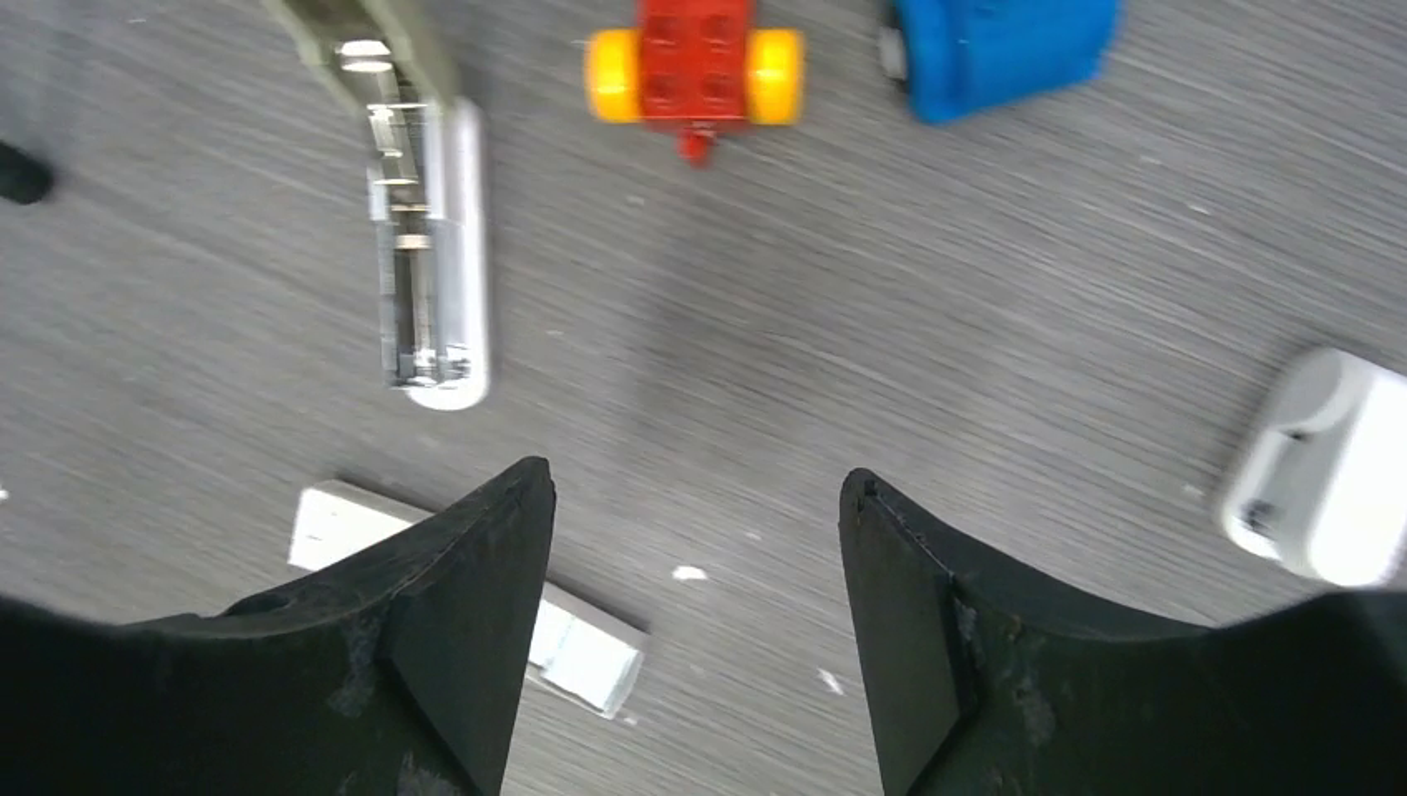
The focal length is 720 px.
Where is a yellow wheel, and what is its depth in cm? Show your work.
Pixel: (774, 45)
Endpoints: (747, 76), (802, 76)
Span in pixels = 802 − 747 = 55 px
Physical span ≈ 1.6 cm
Distance from the camera = focal length × physical span / span in pixels = 720 × 1.6 / 55 = 20.9 cm
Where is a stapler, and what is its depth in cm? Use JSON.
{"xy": [369, 45], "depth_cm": 19.4}
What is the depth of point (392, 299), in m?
0.226
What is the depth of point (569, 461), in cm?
25.6
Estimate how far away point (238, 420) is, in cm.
26.8
